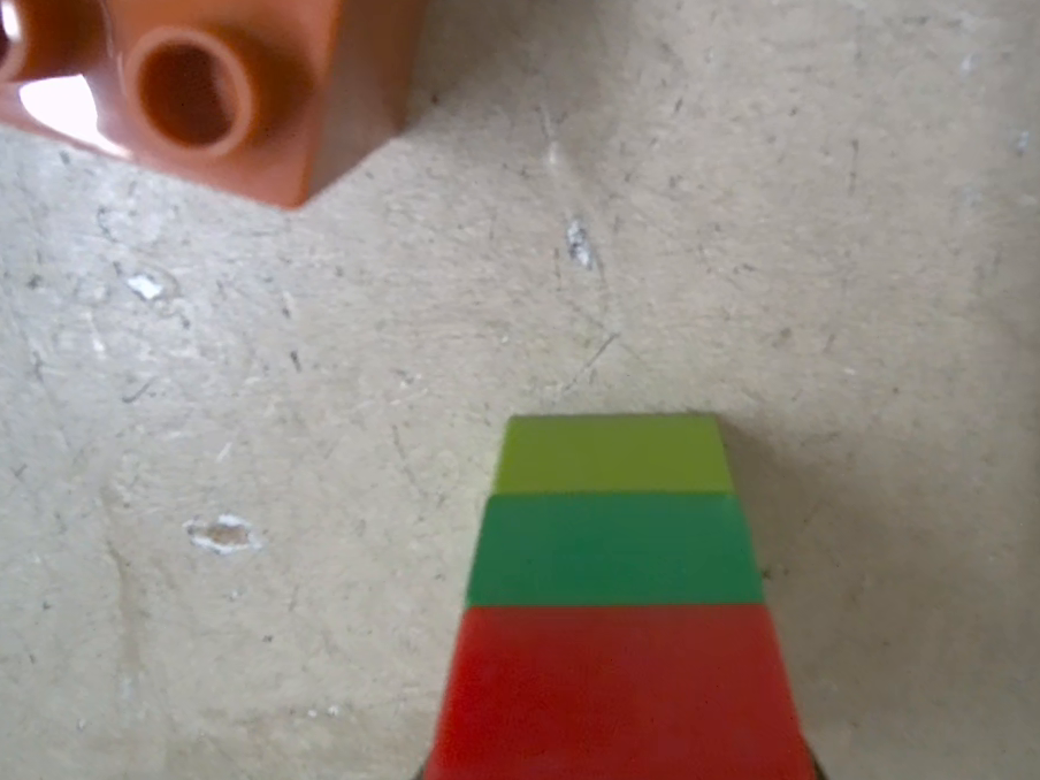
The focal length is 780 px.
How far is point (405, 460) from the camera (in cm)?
11.7
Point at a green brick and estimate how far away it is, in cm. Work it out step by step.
Position in the image: (570, 547)
Opposite edges: (476, 549), (751, 549)
Apparent size = 751 − 476 = 275 px
Real size ≈ 3.1 cm
Depth = focal length × real size ÷ apparent size = 780 × 3.1 ÷ 275 = 8.8 cm
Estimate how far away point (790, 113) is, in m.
0.102
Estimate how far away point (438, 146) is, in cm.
10.2
